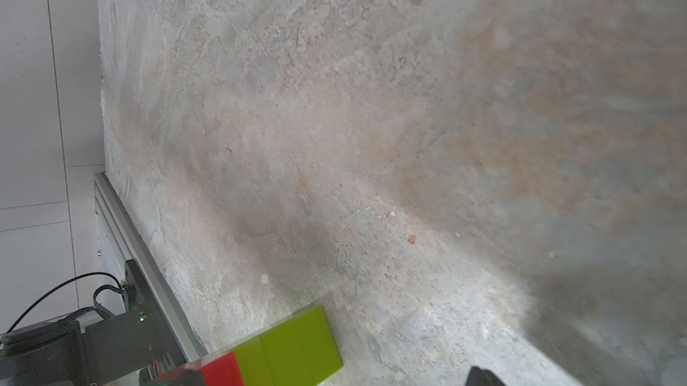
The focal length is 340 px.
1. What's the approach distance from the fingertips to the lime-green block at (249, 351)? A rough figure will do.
4 centimetres
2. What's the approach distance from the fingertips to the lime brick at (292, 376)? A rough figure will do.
4 centimetres
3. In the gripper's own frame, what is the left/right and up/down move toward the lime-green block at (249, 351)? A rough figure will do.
left 4 centimetres / down 4 centimetres
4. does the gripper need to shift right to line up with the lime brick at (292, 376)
no
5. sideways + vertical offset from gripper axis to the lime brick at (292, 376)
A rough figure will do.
left 2 centimetres / down 5 centimetres
